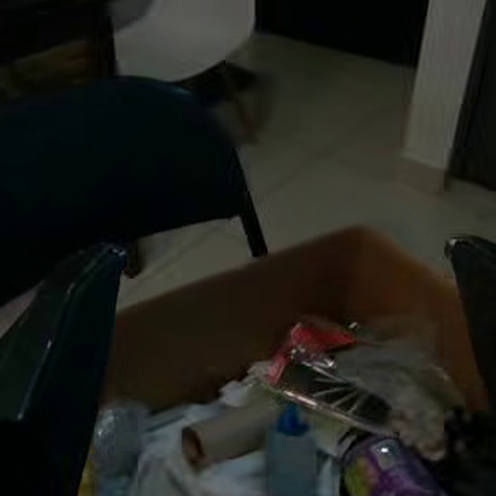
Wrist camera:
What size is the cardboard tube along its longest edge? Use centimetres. 9.0 cm
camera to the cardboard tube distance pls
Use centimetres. 48.8 cm
